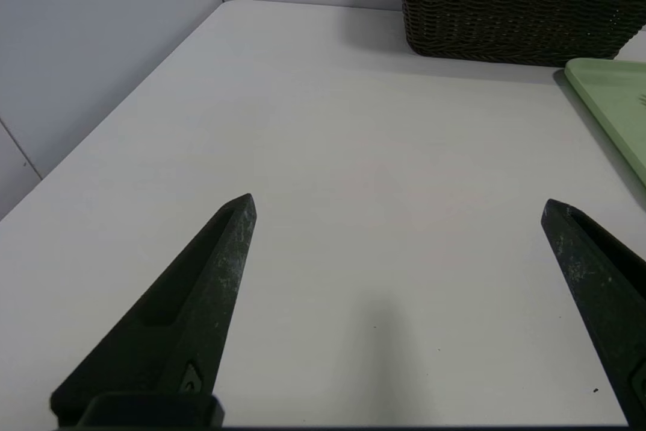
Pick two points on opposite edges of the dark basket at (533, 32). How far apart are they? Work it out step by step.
True size ≈ 24.2 cm
Edge pixels: (406, 33), (636, 33)
Size in the image = 636 - 406 = 230 px
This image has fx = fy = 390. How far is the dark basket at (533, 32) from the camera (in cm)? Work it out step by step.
Depth = focal length * true size / size in the image = 390 * 24.2 / 230 = 41.0 cm
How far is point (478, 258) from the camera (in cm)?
23.1
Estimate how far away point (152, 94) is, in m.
0.350
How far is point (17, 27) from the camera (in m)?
0.248
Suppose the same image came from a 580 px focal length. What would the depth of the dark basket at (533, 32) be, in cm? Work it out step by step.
Depth = focal length * true size / size in the image = 580 * 24.2 / 230 = 61.0 cm
